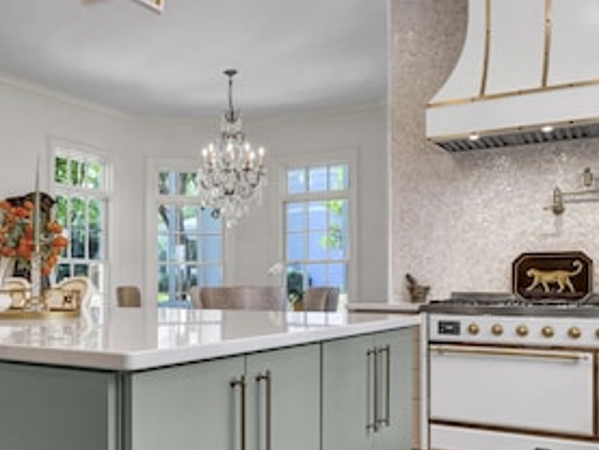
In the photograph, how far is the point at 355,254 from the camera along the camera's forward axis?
7.52 m

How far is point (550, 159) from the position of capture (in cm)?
397

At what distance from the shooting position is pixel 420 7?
4384 mm

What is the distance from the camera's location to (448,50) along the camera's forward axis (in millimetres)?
4264

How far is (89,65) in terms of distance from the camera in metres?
5.97

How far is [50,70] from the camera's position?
603 cm

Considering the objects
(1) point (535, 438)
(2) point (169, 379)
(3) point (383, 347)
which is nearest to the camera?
(2) point (169, 379)

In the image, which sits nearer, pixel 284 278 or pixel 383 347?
pixel 383 347

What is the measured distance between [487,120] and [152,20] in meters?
2.66

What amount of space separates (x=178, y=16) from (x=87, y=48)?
3.33 feet

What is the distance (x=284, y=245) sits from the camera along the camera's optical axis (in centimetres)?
792

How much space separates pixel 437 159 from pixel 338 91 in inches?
122

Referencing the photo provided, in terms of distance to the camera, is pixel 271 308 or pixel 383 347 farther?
pixel 271 308

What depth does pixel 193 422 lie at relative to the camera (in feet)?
3.76

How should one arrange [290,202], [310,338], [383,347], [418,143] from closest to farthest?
[310,338] → [383,347] → [418,143] → [290,202]

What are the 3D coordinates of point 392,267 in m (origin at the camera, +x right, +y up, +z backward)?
(0.54, -0.27, -4.22)

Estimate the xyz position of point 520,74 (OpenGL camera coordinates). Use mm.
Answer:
(1092, 746, -3703)

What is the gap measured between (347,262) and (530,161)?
375 centimetres

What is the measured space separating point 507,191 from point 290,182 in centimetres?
420

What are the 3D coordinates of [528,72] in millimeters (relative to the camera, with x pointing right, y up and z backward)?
(1129, 752, -3689)

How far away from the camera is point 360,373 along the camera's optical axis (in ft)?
6.10

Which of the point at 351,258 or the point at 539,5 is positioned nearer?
the point at 539,5

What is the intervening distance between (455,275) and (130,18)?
2.97 m
